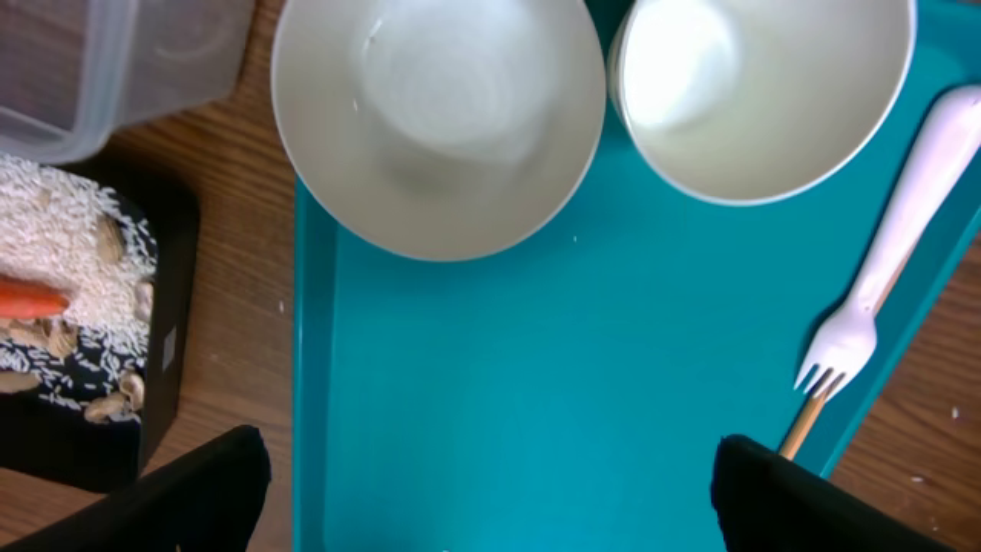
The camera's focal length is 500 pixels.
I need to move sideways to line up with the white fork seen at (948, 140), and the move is 191 mm to the right.
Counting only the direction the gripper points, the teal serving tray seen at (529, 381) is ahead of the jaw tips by 153 mm.
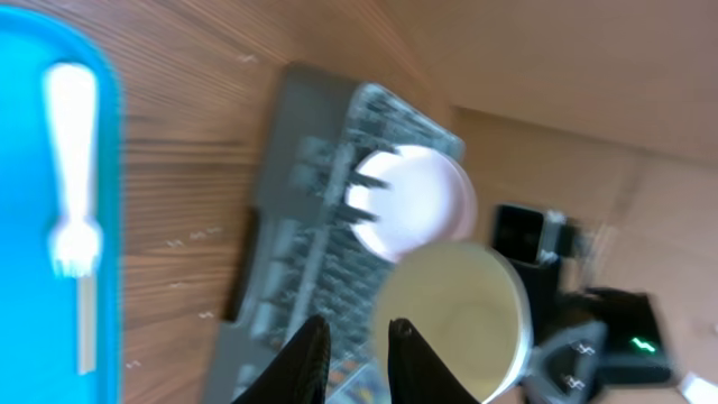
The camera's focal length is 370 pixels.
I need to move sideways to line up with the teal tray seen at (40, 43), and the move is 192 mm to the left.
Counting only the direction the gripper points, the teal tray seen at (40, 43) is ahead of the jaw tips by 167 mm.
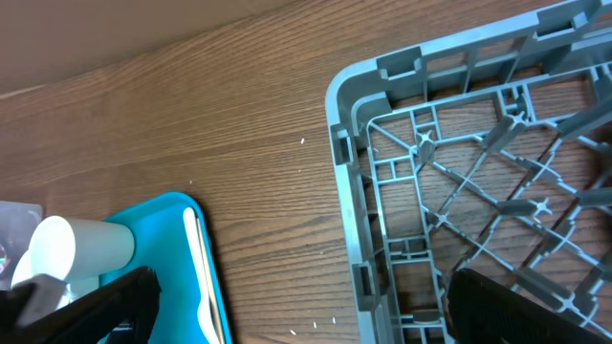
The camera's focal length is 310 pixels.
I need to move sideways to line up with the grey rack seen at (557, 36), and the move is 156 mm to the right.
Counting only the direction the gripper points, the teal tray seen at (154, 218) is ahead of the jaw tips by 261 mm.
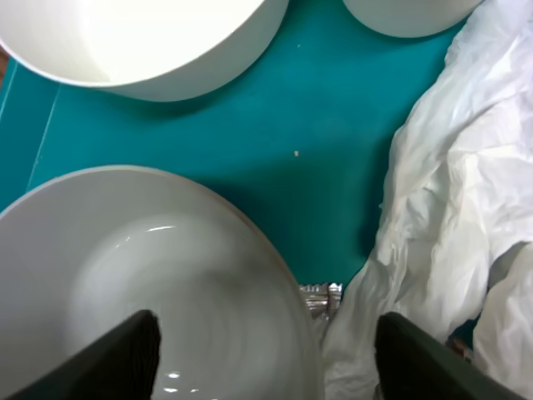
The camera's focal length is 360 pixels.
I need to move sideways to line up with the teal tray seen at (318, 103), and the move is 20 mm to the right.
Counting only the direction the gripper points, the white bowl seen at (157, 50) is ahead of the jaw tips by 97 mm.
